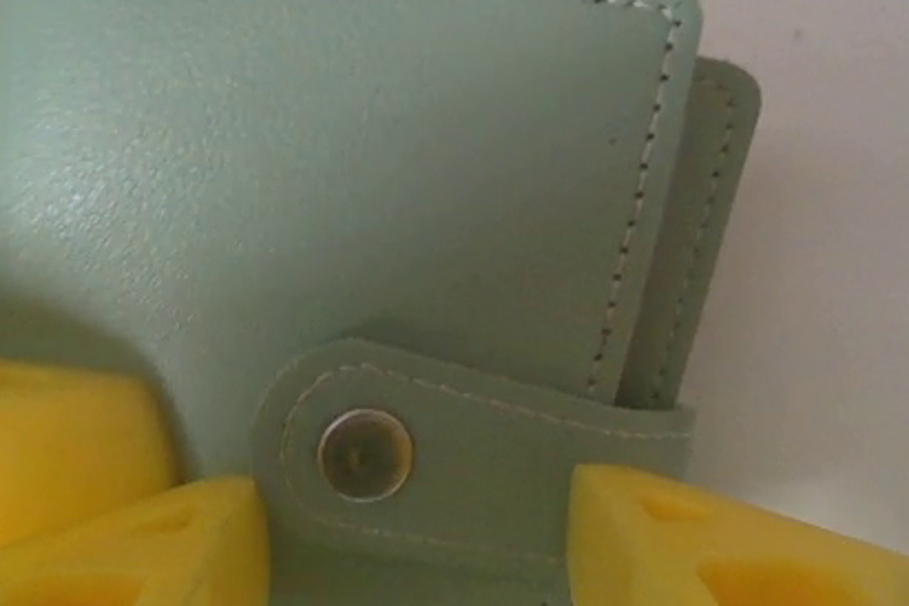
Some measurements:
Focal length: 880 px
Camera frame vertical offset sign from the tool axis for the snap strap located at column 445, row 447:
up
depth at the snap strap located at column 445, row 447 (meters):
0.087
